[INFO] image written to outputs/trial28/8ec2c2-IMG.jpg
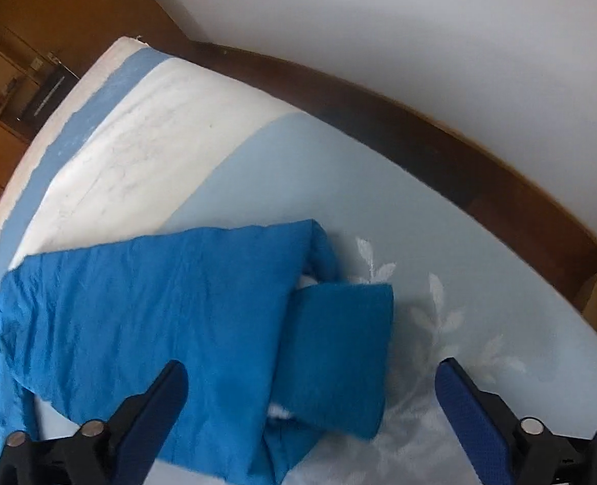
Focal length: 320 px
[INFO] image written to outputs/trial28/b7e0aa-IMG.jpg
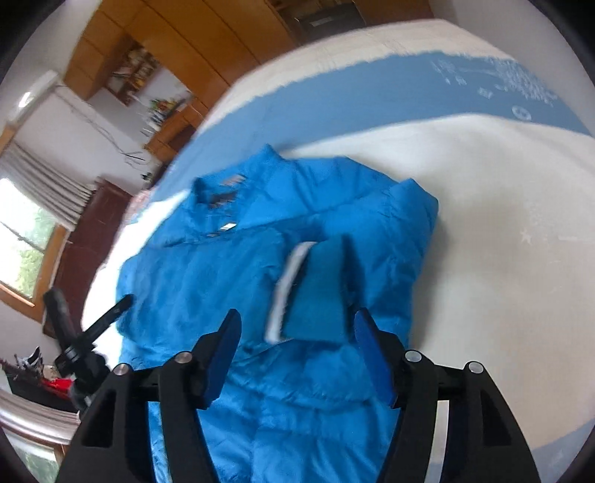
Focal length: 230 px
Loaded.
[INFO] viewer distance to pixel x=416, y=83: 0.240 meters
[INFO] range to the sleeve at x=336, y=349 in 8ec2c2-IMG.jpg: 0.104 meters
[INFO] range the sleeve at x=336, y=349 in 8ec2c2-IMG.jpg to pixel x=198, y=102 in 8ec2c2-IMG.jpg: 0.232 meters
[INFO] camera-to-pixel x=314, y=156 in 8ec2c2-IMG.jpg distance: 0.174 meters
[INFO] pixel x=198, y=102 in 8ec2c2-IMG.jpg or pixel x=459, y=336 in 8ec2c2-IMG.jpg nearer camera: Pixel x=459, y=336 in 8ec2c2-IMG.jpg
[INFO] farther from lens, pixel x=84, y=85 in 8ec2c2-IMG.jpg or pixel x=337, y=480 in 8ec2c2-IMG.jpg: Pixel x=84, y=85 in 8ec2c2-IMG.jpg
